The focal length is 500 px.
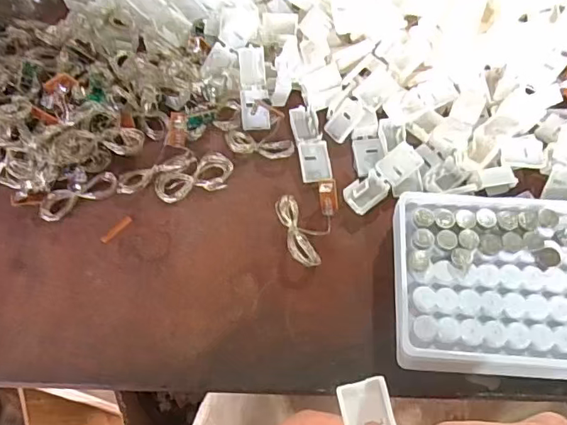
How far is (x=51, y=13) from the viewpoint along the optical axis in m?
0.41

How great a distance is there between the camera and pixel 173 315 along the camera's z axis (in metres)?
0.29

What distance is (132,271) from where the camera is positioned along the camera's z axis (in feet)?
1.00

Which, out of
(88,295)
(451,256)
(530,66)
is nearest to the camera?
(451,256)

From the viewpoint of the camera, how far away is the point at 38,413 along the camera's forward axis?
0.69 m

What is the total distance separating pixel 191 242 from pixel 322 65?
14.8cm

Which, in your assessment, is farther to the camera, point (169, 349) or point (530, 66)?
point (530, 66)

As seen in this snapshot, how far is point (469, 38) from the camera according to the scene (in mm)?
332

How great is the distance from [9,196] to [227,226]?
14.7 cm

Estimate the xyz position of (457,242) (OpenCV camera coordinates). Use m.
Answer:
(0.095, 0.016, 0.275)

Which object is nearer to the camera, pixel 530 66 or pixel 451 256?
pixel 451 256

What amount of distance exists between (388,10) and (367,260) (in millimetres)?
167

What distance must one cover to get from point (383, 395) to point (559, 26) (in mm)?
275

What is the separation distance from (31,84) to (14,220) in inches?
3.55

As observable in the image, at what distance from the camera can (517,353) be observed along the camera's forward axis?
25.6cm

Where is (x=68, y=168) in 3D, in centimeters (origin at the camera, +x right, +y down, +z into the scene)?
(-14.0, -2.9, 32.6)

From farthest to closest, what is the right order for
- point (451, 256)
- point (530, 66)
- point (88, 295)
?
point (530, 66) → point (88, 295) → point (451, 256)

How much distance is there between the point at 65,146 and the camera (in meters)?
0.32

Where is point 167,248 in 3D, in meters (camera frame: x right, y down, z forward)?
(-0.072, 0.022, 0.313)

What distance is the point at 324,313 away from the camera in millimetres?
290

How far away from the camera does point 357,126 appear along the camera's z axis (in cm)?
33.9

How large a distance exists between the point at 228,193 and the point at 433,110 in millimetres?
148

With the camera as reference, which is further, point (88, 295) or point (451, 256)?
point (88, 295)
